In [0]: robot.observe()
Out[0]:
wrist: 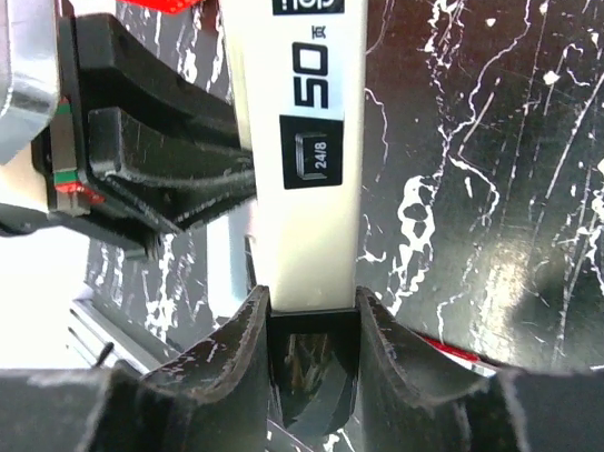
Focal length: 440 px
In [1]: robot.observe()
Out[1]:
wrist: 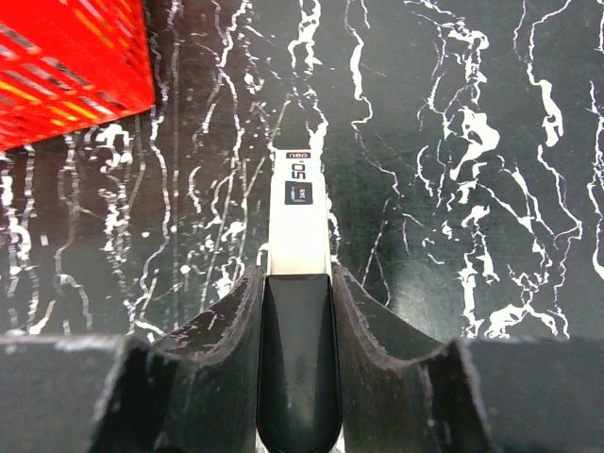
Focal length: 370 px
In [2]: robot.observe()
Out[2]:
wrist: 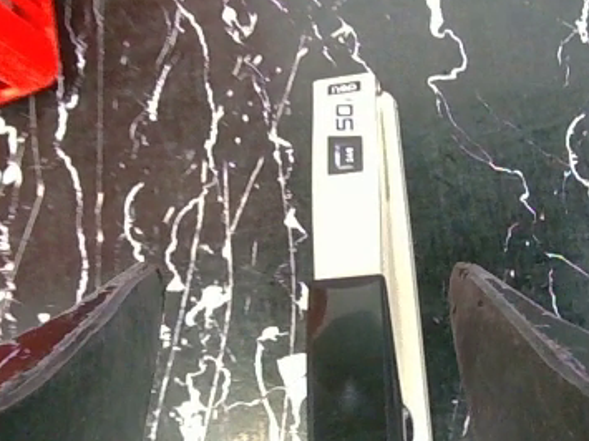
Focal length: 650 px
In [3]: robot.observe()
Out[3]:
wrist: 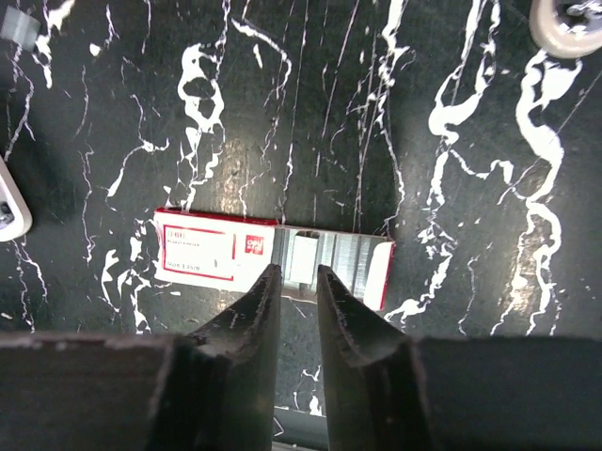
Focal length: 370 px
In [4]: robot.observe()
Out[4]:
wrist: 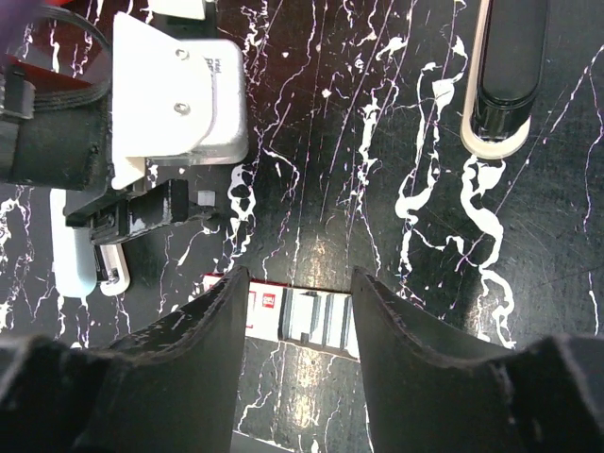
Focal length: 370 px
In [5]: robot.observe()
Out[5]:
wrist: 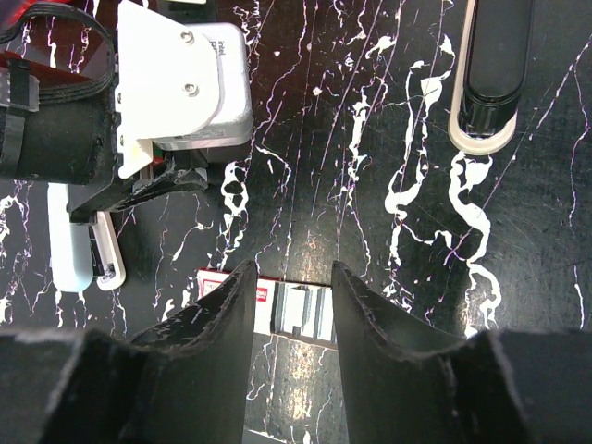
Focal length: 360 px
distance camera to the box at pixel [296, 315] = 9.9 inches.
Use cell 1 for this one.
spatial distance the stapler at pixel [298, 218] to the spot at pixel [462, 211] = 6.6 inches.
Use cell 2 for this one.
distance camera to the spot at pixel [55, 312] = 11.7 inches.
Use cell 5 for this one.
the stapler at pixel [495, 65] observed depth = 6.7 inches.
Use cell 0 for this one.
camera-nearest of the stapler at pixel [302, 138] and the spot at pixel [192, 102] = The stapler at pixel [302, 138].
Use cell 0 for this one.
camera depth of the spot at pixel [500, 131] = 8.8 inches.
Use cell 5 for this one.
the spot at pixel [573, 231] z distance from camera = 8.0 inches.
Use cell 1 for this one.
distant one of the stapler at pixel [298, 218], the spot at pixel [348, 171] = The spot at pixel [348, 171].
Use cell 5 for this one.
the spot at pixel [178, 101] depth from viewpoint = 4.8 inches.
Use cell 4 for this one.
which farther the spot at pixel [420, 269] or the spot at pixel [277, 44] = The spot at pixel [277, 44].
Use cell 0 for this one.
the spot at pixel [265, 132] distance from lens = 4.4 inches.
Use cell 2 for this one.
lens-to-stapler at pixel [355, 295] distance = 8.1 inches.
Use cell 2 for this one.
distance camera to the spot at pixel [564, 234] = 9.5 inches.
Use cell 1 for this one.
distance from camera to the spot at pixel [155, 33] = 13.5 inches.
